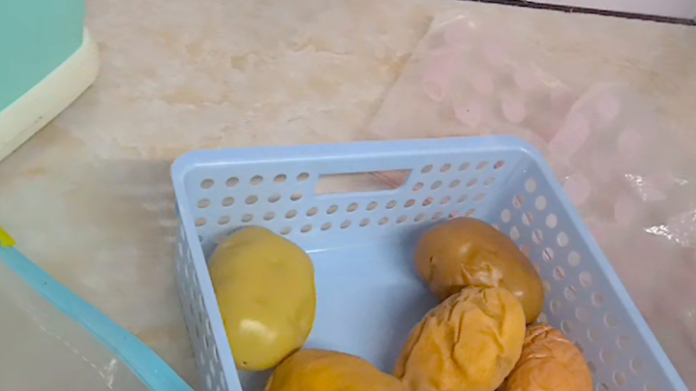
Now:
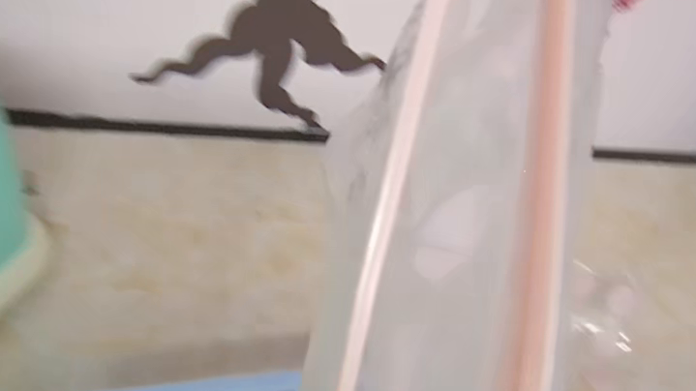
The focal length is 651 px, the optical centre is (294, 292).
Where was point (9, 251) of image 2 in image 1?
[69, 43]
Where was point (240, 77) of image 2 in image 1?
out of view
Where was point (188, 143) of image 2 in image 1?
out of view
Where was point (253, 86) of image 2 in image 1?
out of view
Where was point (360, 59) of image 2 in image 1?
out of view
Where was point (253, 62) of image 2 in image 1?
out of view
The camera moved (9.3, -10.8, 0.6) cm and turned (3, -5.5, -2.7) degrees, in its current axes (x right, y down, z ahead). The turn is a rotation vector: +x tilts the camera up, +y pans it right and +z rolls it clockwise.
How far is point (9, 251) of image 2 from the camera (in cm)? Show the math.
Match in image 1: (69, 43)
Lens distortion: small, but non-square pixels can throw off triangulation
Depth ≈ 43.5 cm
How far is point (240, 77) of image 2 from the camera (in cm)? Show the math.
Match in image 1: out of view, so can't triangulate
Depth ≈ 62.4 cm
